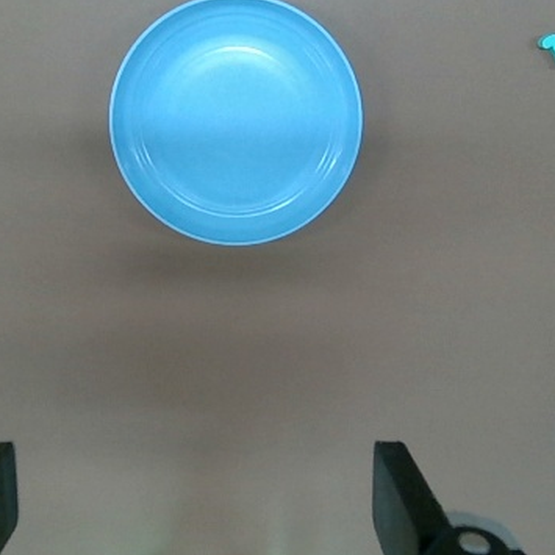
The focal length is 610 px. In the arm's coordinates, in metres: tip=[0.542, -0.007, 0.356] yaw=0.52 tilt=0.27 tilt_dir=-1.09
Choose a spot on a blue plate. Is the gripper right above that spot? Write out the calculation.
Blue plate: at (235, 121)
Where the gripper would land: (225, 149)
Gap right in the image ≈ 0.008 m
Gap up in the image ≈ 0.023 m
Image right, in the arm's axes = (cos(yaw), sin(yaw)) = (cos(0.52), sin(0.52)) = (0.868, 0.497)
Image up, in the arm's axes = (-sin(yaw), cos(yaw)) = (-0.497, 0.868)
Move = gap right × image right + gap up × image up = 0.008 × (0.868, 0.497) + 0.023 × (-0.497, 0.868) = (-0.004, 0.024) m
Target = tip + move = (0.542, -0.007) + (-0.004, 0.024) = (0.538, 0.017) m
Length of the move = √((-0.004)² + 0.024²) = 0.024 m
Lined up (within 0.02 m)? 0.024 ≥ 0.02, so no
